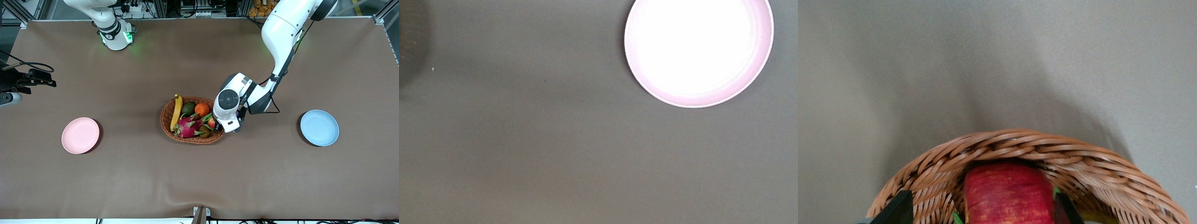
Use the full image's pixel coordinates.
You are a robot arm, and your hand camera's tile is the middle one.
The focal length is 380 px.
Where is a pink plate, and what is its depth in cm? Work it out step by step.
Position in the image: (699, 34)
Edges: (624, 35), (773, 35)
Apparent size = 773 − 624 = 149 px
True size ≈ 19.6 cm
Distance = focal length × true size ÷ apparent size = 380 × 19.6 ÷ 149 = 50.0 cm
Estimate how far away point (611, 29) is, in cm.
54.2
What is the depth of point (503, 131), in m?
0.62
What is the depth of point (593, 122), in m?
0.59
